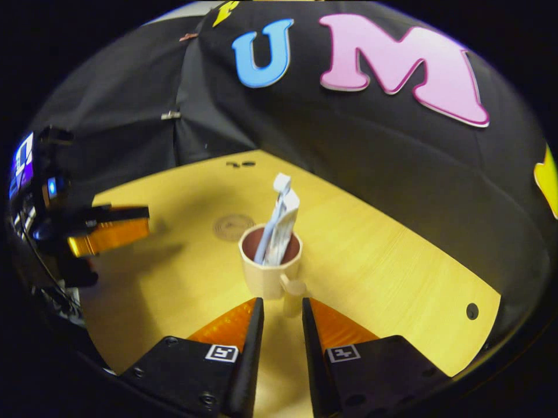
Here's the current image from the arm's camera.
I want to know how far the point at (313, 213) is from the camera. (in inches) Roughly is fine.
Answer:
I'd estimate 17 inches.
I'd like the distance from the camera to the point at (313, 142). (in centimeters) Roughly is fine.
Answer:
It's roughly 52 centimeters from the lens.
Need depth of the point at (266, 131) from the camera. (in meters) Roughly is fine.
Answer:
About 0.68 meters.
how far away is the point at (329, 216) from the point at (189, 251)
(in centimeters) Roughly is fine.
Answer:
Approximately 31 centimeters.
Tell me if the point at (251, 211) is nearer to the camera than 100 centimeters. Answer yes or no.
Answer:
Yes
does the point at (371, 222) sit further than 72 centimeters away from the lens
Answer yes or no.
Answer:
No
